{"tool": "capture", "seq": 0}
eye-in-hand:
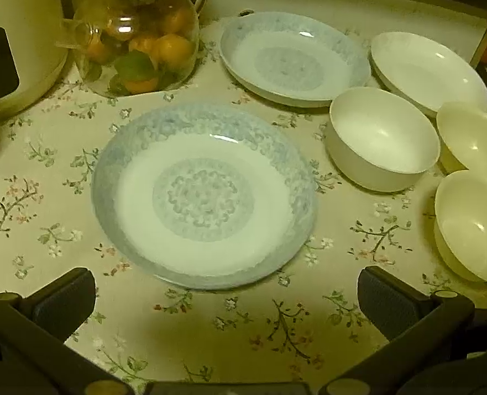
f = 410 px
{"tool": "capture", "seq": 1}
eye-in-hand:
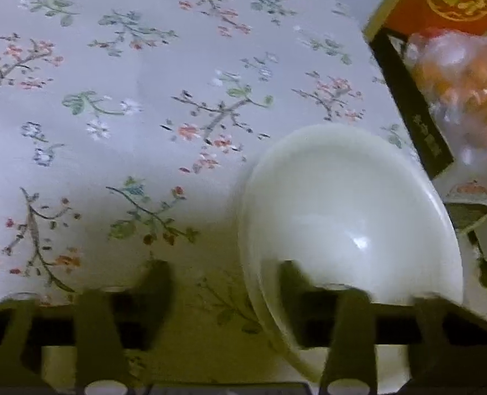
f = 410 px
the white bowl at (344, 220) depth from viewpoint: 19.8 cm
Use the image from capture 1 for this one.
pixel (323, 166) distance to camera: 18.7 cm
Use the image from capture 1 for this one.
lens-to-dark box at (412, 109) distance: 49.9 cm
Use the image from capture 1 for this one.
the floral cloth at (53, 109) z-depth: 18.7 cm
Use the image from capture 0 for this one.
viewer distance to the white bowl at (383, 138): 41.0 cm
